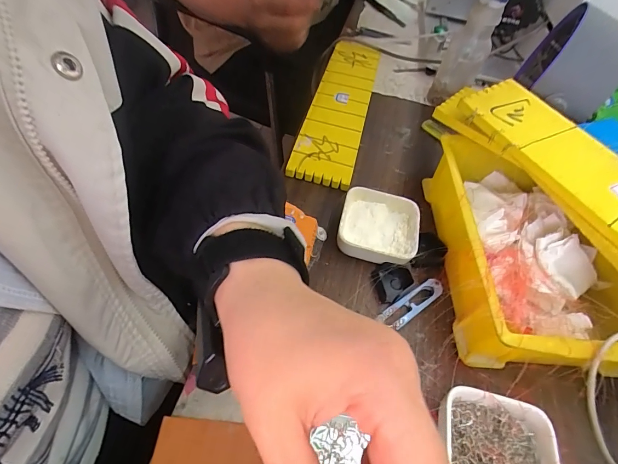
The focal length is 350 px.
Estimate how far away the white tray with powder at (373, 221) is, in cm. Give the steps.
Edge pixels: (339, 221), (418, 241)
True size ≈ 8.9 cm
Size in the image = √((418 − 339)² + (241 − 221)²) = 81 px
Depth = focal length × true size / size in the image = 350 × 8.9 / 81 = 38.5 cm
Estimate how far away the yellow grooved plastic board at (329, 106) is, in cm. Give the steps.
Edge pixels: (352, 42), (316, 183)
True size ≈ 21.9 cm
Size in the image = √((352 − 316)² + (183 − 42)²) = 146 px
Depth = focal length × true size / size in the image = 350 × 21.9 / 146 = 52.5 cm
